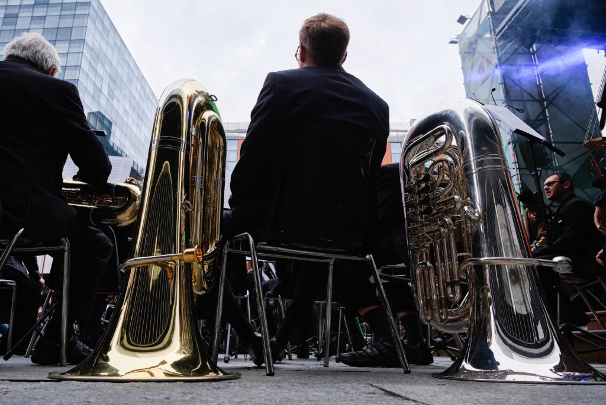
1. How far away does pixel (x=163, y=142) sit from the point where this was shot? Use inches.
73.5
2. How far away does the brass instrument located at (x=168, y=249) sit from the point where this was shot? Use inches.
68.1
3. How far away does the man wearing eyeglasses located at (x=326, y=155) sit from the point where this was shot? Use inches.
84.4
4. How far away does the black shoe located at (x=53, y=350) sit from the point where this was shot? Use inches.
95.6
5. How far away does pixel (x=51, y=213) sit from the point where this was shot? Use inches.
85.7
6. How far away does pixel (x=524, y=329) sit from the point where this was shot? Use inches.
70.6
